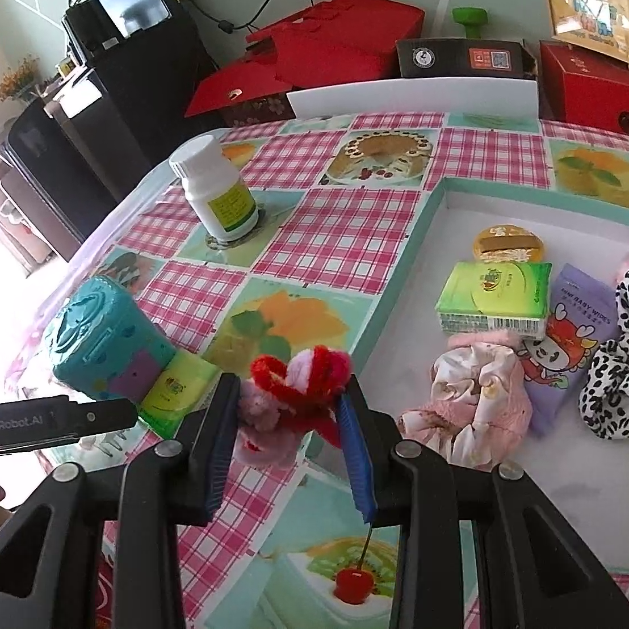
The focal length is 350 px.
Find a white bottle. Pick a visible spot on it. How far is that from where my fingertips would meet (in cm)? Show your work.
Where the fingertips would meet: pixel (286, 387), depth ≈ 12.9 cm
White bottle: pixel (216, 189), depth ≈ 30.9 cm
Forward = object depth - fingertip depth = 30.9 - 12.9 = 18.0 cm
Right of the fingertips ≈ -6.4 cm
Down from the fingertips ≈ -13.1 cm
Straight-line distance = √(forward² + right² + down²) = √(18.0² + (-6.4)² + (-13.1)²) = 23.2 cm
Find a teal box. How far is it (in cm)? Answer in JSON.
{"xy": [105, 348], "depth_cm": 20.2}
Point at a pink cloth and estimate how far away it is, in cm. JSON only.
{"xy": [474, 420], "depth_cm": 13.7}
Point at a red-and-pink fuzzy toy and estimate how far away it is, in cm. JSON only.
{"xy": [285, 402], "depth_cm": 11.2}
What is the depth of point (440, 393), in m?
0.156
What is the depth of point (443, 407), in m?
0.145
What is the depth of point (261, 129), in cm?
52.1
